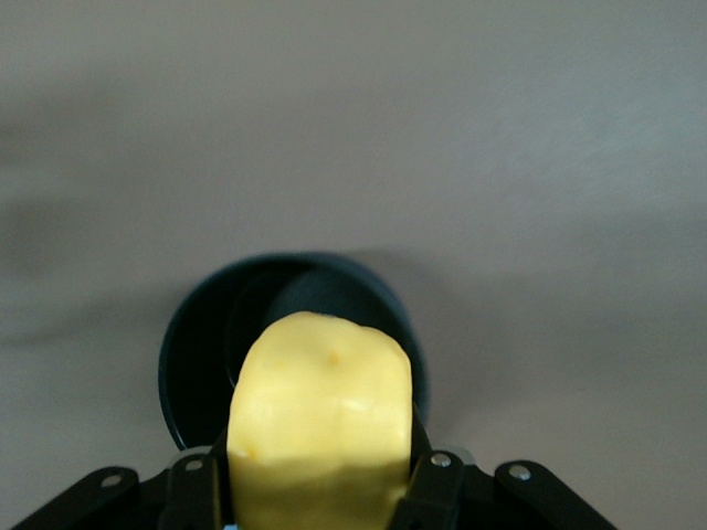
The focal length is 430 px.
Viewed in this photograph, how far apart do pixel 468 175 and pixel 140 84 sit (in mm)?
266

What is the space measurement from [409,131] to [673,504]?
346mm

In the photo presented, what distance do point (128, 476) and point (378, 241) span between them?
24.3 centimetres

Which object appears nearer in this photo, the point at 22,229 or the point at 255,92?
the point at 255,92

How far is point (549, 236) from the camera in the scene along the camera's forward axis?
1.031ft

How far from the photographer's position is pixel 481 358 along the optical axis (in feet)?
1.081

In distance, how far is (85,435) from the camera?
1.227ft

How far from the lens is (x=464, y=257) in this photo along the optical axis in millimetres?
323

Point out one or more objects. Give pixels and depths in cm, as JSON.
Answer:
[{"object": "yellow potato", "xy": [320, 425], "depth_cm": 11.9}, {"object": "pot", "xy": [204, 359], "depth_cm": 30.5}]

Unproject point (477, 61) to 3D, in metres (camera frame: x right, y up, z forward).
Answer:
(0.088, 0.149, 0.307)

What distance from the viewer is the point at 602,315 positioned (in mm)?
316

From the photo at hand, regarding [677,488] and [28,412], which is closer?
[677,488]

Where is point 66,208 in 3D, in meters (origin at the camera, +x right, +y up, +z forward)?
(-0.242, 0.049, 0.354)

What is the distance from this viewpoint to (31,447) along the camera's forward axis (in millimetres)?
382

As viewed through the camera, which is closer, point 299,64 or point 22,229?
point 299,64

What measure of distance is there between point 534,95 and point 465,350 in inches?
7.66

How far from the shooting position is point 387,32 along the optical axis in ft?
1.023

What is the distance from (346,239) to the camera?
0.330 m
